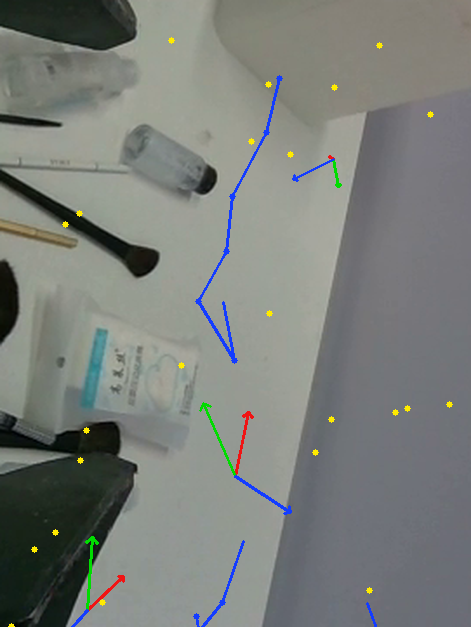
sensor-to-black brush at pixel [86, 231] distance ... 556 millimetres.
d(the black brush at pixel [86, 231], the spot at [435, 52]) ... 365 millimetres.
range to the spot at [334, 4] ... 595 millimetres.
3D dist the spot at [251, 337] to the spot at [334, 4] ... 336 millimetres.
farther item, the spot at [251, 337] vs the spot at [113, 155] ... The spot at [251, 337].
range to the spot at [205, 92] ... 669 millimetres.
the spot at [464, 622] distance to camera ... 639 millimetres.
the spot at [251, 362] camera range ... 719 millimetres.
